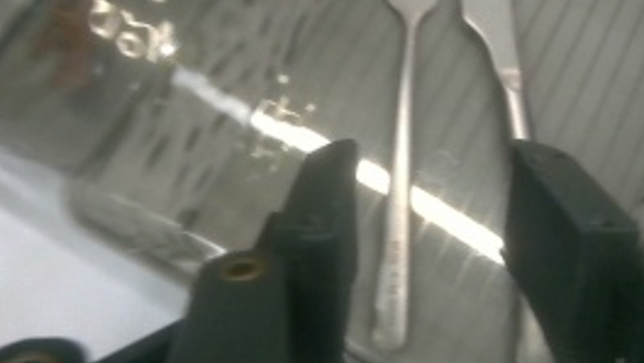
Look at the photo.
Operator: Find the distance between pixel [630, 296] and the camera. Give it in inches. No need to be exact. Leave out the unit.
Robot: 3
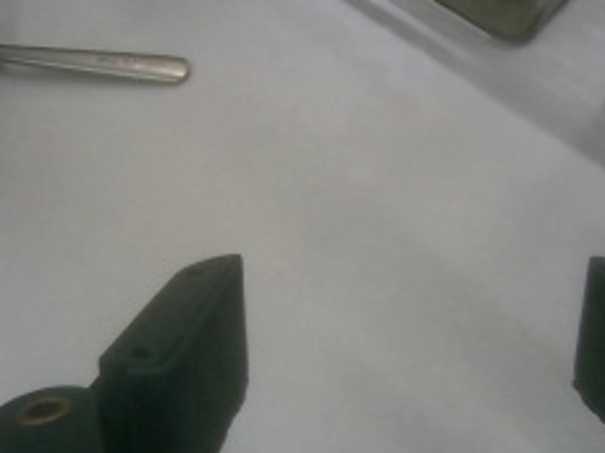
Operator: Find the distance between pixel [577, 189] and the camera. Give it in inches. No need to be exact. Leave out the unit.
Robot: 8
